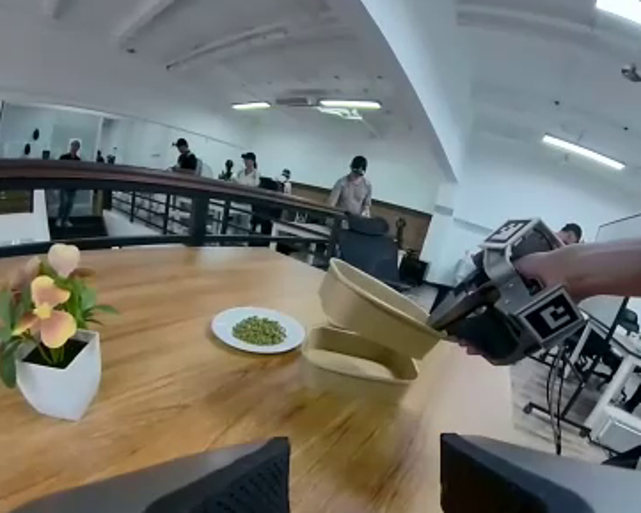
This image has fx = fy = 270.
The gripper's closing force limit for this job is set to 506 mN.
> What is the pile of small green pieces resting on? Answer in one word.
Plate
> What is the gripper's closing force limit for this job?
The gripper's closing force limit is 506 mN.
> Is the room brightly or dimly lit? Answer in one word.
Brightly
> How much distance lies between the spot at (403, 160) and the held container near (375, 306), point to point?
I get 5.33 metres.
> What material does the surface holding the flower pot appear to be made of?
The surface appears to be made of wood.
> Please estimate how far the spot at (489, 281) lies from the spot at (448, 167).
They're about 4.25 metres apart.
